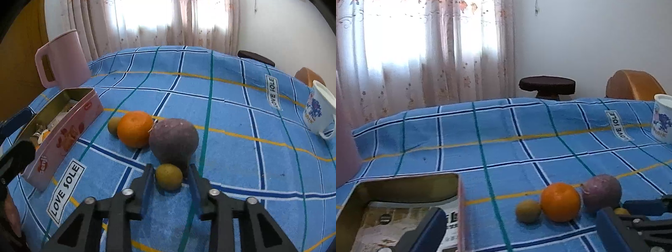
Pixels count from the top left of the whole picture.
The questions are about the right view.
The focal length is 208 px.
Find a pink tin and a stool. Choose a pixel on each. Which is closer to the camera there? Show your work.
Pink tin: pixel (459, 192), depth ≈ 20.2 cm
Stool: pixel (546, 86), depth ≈ 200.2 cm
Depths: 20.2 < 200.2
Closer to the camera: pink tin
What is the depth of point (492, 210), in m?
0.243
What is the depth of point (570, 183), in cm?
28.9
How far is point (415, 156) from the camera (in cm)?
35.8
